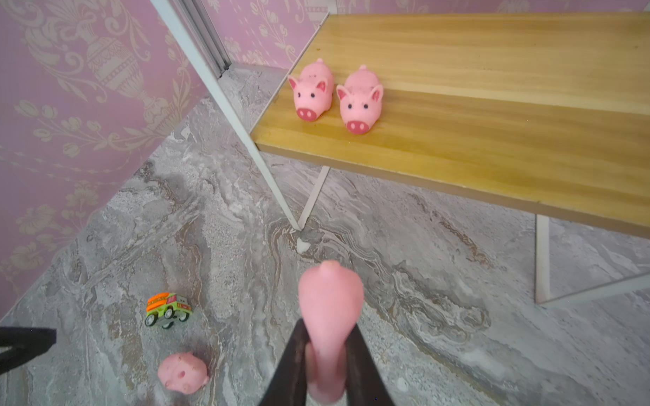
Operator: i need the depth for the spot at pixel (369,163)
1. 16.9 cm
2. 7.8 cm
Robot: 1
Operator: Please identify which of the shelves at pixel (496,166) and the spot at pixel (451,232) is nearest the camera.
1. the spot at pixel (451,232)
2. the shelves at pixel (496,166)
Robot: 2
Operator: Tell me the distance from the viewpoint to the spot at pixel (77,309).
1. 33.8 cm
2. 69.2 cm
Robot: 1
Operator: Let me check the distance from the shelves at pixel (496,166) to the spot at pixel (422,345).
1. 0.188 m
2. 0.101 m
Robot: 1
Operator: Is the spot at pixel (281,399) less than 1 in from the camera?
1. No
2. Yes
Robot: 1
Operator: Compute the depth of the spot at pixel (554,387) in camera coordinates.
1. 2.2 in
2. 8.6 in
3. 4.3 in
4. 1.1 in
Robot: 2
